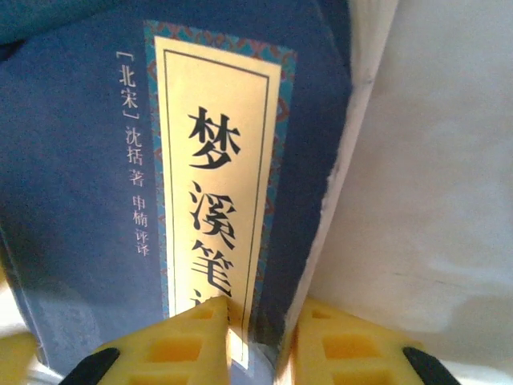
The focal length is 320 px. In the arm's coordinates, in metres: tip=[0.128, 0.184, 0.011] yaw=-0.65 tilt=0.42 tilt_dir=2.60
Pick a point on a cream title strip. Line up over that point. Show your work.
Cream title strip: at (216, 177)
Going straight down, the gripper lands at: (258, 315)
Offset right in the image ≈ -0.008 m
Offset up in the image ≈ 0.045 m
Image right, in the arm's axes = (cos(yaw), sin(yaw)) = (cos(-0.65), sin(-0.65)) = (0.796, -0.605)
Image up, in the arm's axes = (-sin(yaw), cos(yaw)) = (0.605, 0.796)
Move = offset right × image right + offset up × image up = -0.008 × (0.796, -0.605) + 0.045 × (0.605, 0.796) = (0.021, 0.041) m
Target = tip + move = (0.128, 0.184) + (0.021, 0.041) = (0.149, 0.225) m
Length of the move = √(0.021² + 0.041²) = 0.046 m
Lined up already (within 0.02 m)? 0.046 ≥ 0.02, so no
